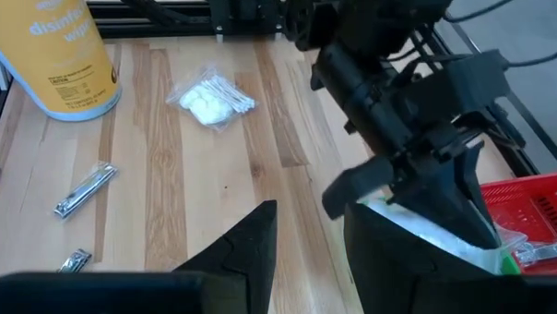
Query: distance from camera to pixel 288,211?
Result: about 38.2 cm
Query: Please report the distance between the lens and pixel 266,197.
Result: about 39.0 cm
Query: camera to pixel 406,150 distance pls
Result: about 22.7 cm
